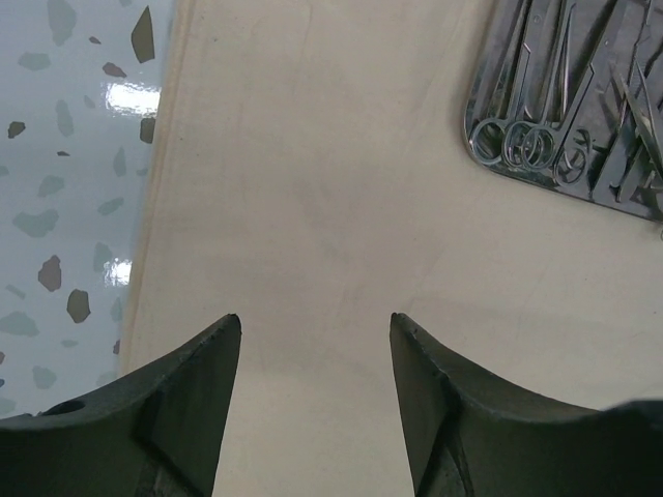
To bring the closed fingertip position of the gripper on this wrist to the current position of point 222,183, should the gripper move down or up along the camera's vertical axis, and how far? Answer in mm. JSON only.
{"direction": "up", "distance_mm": 63}

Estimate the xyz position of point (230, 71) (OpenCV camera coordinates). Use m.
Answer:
(-0.058, -0.098, 0.218)

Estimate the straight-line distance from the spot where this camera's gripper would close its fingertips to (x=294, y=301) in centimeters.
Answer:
11.0

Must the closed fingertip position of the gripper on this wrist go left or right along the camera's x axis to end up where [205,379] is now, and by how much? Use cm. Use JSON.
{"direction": "left", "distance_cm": 2.6}

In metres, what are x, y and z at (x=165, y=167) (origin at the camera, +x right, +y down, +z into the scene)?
(-0.096, -0.047, 0.223)

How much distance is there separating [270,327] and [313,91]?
0.145m

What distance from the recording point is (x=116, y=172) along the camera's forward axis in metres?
0.218

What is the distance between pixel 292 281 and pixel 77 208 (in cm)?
12.7

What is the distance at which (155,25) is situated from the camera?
206mm

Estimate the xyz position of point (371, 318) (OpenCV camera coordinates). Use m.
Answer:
(0.022, 0.044, 0.270)

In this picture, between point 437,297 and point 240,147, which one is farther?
point 437,297

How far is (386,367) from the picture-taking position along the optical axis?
0.924 feet

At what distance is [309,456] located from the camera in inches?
11.28

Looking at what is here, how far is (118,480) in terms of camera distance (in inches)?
2.46

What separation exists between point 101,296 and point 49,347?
1.71 inches

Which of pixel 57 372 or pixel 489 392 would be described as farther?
pixel 57 372

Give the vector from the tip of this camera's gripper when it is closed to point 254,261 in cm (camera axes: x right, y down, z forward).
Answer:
(-4.3, -1.9, 9.7)

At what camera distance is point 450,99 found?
24.5cm

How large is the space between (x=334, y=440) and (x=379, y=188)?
180mm

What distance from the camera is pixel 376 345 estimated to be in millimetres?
276

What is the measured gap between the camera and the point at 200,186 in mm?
229

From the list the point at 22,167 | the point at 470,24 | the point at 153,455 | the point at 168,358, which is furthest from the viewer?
the point at 470,24

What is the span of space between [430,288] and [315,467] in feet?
0.505

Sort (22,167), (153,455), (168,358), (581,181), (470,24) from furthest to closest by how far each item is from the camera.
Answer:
(581,181)
(470,24)
(22,167)
(168,358)
(153,455)

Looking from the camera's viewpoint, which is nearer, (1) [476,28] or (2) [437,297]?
(1) [476,28]

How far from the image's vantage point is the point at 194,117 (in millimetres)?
220

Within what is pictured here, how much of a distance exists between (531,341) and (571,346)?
37mm
